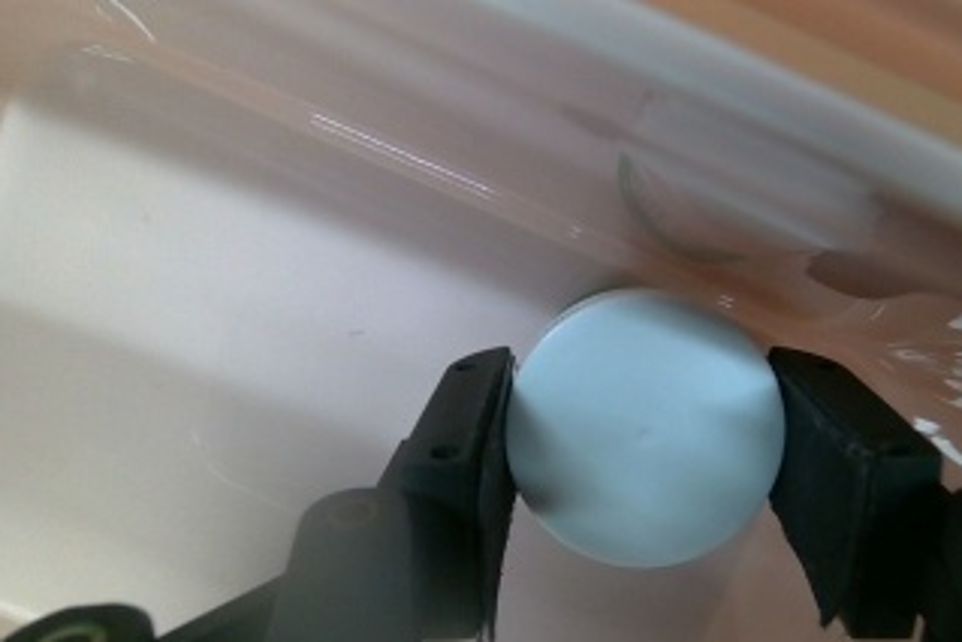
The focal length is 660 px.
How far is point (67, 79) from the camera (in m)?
0.148
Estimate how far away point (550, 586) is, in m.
0.168
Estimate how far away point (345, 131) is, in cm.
14.9
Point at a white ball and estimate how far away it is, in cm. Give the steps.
Position in the image: (646, 423)
Opposite edges: (645, 293), (645, 565)
Size in pixels = 565 - 293 = 272 px
True size ≈ 3.9 cm
Distance from the camera = focal length * true size / size in pixels = 660 * 3.9 / 272 = 9.5 cm
